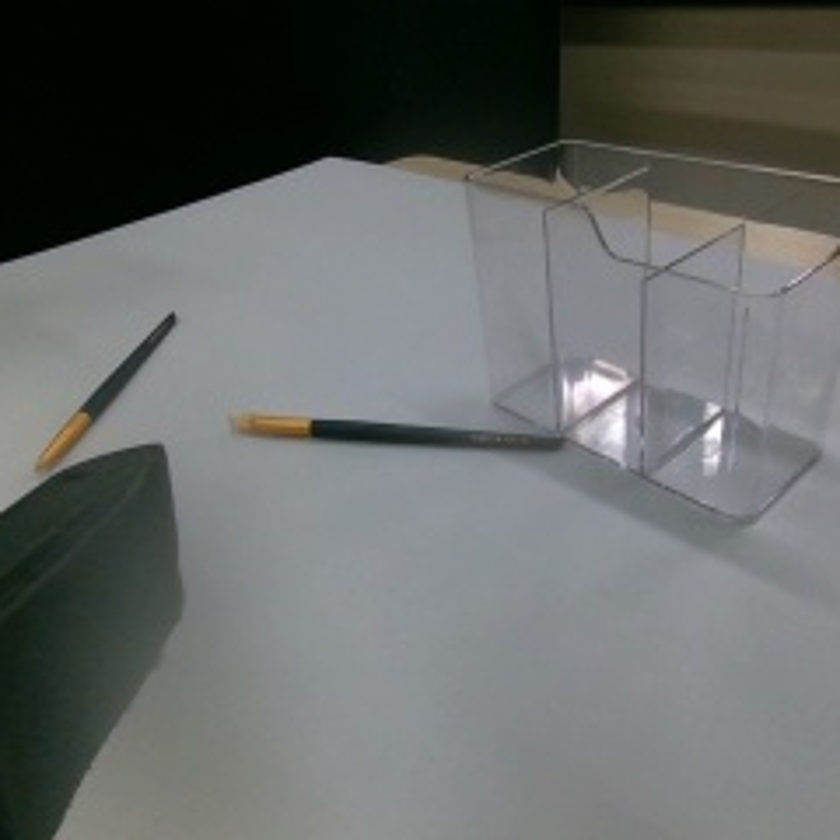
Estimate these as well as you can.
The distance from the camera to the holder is 23.4 centimeters.
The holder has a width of 13.0 centimeters.
